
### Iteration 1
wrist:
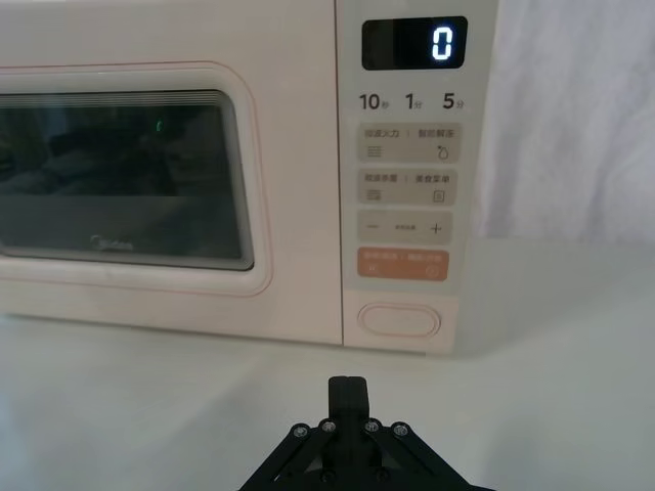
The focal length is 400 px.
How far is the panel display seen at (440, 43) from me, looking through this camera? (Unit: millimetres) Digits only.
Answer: 203
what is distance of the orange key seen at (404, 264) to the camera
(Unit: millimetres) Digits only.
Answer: 264
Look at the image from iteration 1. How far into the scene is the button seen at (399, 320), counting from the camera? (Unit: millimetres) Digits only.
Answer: 286

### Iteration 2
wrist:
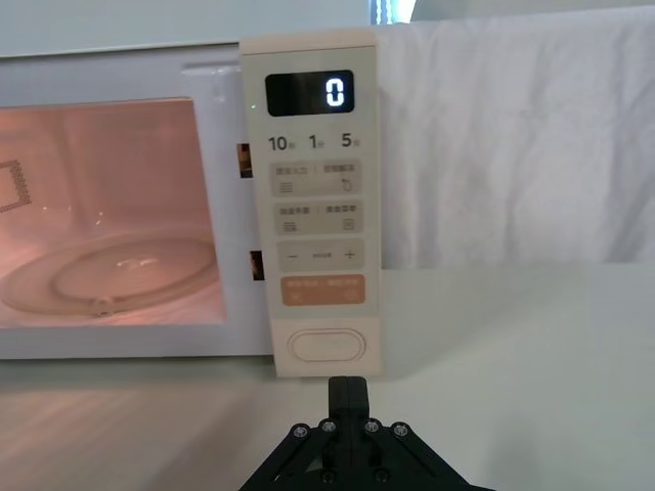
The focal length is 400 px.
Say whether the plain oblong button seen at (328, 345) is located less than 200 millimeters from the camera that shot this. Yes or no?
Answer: no
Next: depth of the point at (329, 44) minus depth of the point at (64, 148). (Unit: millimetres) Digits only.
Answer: -294
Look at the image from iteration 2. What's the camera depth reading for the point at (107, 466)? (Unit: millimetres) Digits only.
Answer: 256
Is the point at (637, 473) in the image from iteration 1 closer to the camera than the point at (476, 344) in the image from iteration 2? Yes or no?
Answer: yes

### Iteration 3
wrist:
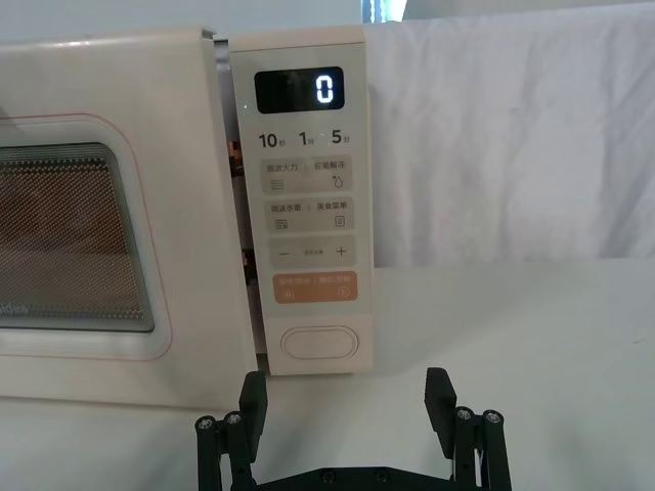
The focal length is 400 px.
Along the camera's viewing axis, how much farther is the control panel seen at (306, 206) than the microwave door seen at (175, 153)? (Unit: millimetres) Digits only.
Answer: 45
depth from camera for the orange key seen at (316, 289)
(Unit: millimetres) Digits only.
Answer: 285
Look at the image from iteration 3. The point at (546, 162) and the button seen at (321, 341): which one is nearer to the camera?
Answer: button seen at (321, 341)

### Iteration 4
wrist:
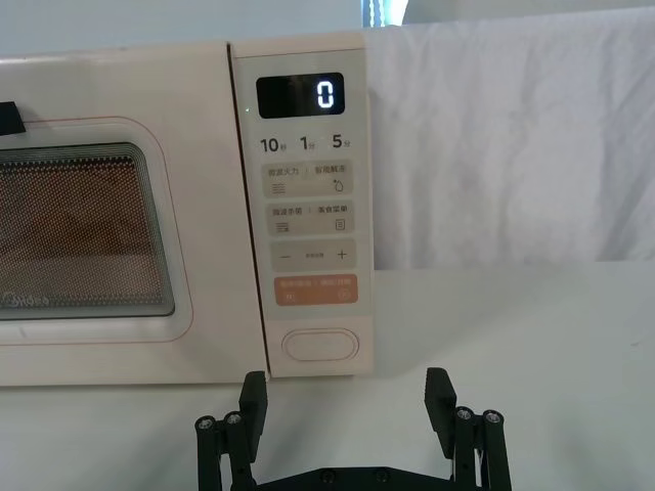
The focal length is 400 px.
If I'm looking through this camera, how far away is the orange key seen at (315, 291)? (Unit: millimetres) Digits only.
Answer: 287
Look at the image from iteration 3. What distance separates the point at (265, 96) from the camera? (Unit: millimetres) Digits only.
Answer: 241
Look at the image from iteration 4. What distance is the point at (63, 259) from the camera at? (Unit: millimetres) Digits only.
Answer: 290
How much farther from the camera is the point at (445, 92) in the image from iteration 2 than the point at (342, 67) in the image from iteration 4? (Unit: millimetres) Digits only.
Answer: 295
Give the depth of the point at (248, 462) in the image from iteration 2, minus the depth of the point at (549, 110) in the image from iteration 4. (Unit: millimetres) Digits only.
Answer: -282
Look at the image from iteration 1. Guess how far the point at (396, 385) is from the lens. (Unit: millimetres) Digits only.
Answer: 287
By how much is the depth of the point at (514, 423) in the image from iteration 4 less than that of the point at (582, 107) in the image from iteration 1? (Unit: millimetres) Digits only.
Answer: 210
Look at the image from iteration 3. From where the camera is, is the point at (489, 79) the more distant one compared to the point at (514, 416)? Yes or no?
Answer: yes
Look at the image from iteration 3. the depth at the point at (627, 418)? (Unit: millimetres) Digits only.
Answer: 272
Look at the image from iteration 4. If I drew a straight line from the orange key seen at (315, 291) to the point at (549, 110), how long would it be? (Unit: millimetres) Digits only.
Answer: 450
